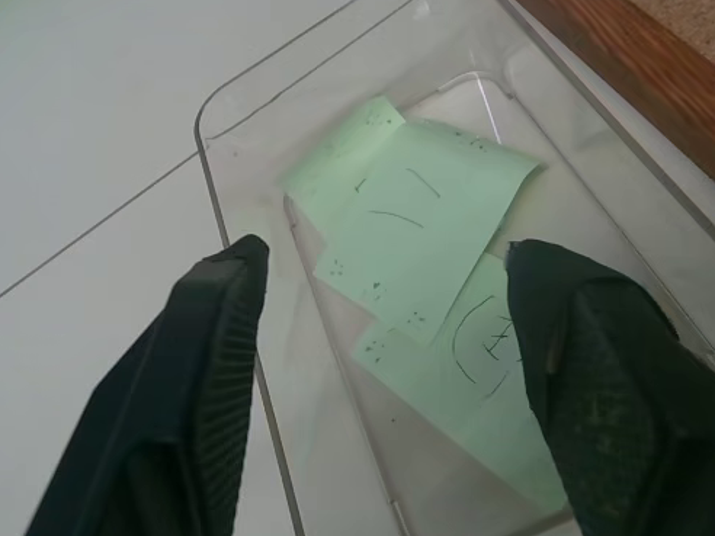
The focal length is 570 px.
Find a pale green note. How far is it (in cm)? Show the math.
Pixel: (326, 179)
Edges: (301, 210), (397, 113)
Apparent span = √((397 - 301)² + (210 - 113)²) = 136 px
Actual span ≈ 5.1 cm
Distance from the camera = focal length · actual span / apparent span = 570 · 5.1 / 136 = 21.4 cm
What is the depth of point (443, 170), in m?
0.191
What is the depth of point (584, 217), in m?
0.165
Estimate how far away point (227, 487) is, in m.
0.072
